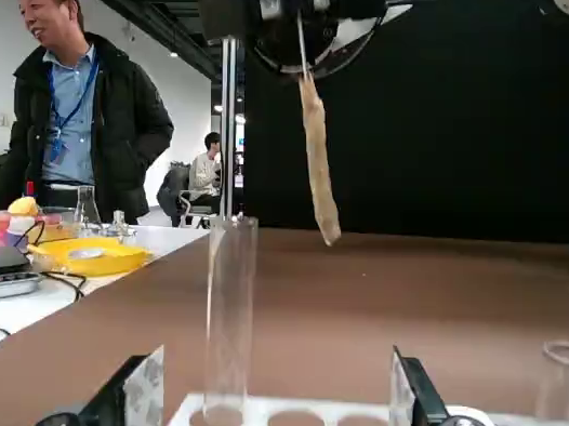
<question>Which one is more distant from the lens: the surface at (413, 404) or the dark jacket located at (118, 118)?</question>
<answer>The dark jacket located at (118, 118)</answer>
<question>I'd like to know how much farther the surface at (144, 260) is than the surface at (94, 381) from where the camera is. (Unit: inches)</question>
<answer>17.7 inches</answer>
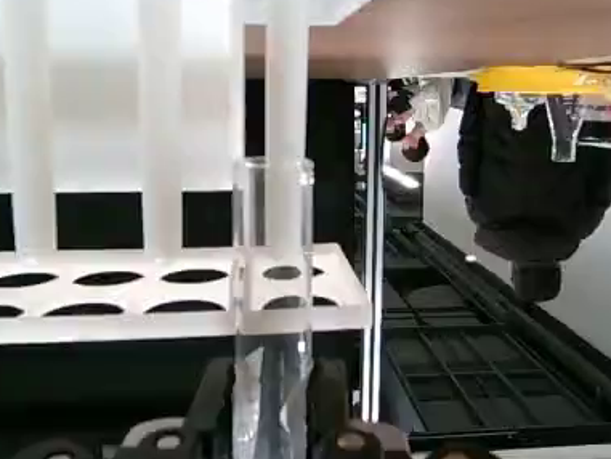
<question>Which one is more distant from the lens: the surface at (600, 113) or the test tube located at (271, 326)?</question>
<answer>The surface at (600, 113)</answer>
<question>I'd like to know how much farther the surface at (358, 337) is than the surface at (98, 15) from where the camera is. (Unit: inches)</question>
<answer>52.3 inches</answer>
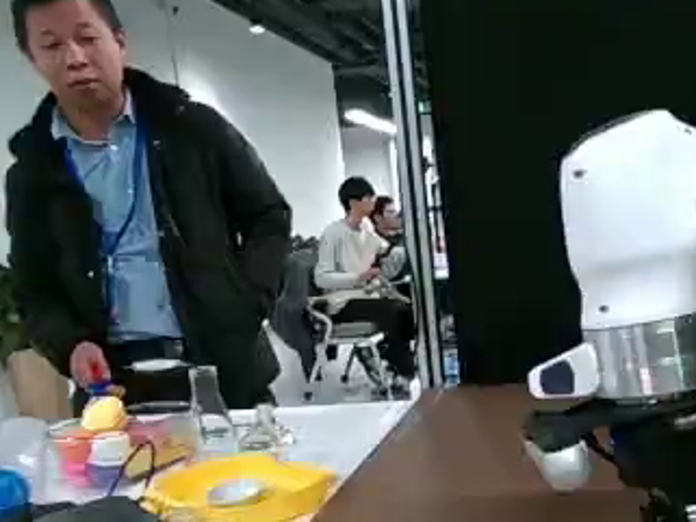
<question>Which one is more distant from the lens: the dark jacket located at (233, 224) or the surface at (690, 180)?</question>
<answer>The dark jacket located at (233, 224)</answer>
